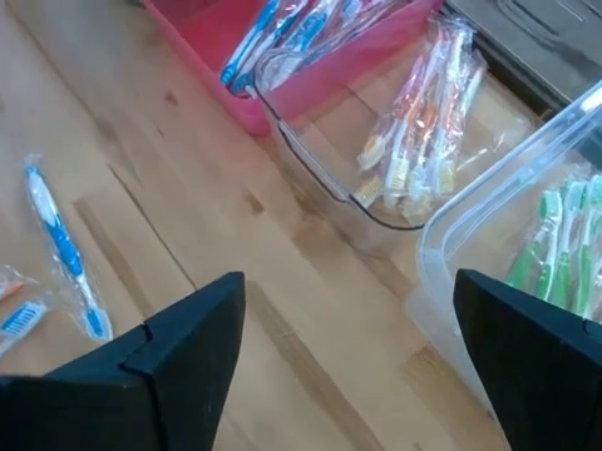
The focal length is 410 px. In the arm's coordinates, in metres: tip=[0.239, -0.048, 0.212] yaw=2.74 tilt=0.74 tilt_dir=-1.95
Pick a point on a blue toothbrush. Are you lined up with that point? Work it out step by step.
Blue toothbrush: pixel (95, 317)
Where the gripper would land if lowered straight down: (342, 352)
Gap right in the image ≈ -0.193 m
Gap up in the image ≈ 0.025 m
Image right, in the arm's axes = (cos(yaw), sin(yaw)) = (cos(2.74), sin(2.74)) = (-0.920, 0.391)
Image up, in the arm's axes = (-sin(yaw), cos(yaw)) = (-0.391, -0.920)
Move = gap right × image right + gap up × image up = -0.193 × (-0.920, 0.391) + 0.025 × (-0.391, -0.920) = (0.168, -0.098) m
Goal = tip + move = (0.239, -0.048) + (0.168, -0.098) = (0.407, -0.146) m
Distance to move = √(0.168² + (-0.098)²) = 0.194 m
Lined up (within 0.02 m)? 0.194 ≥ 0.02, so no
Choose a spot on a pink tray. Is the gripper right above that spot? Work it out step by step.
Pink tray: pixel (205, 25)
Where the gripper would land if lowered straight down: (342, 352)
Gap right in the image ≈ -0.139 m
Gap up in the image ≈ 0.331 m
Image right, in the arm's axes = (cos(yaw), sin(yaw)) = (cos(2.74), sin(2.74)) = (-0.920, 0.391)
Image up, in the arm's axes = (-sin(yaw), cos(yaw)) = (-0.391, -0.920)
Move = gap right × image right + gap up × image up = -0.139 × (-0.920, 0.391) + 0.331 × (-0.391, -0.920) = (-0.002, -0.359) m
Goal = tip + move = (0.239, -0.048) + (-0.002, -0.359) = (0.237, -0.407) m
Distance to move = √((-0.002)² + (-0.359)²) = 0.359 m
Lined up (within 0.02 m)? 0.359 ≥ 0.02, so no
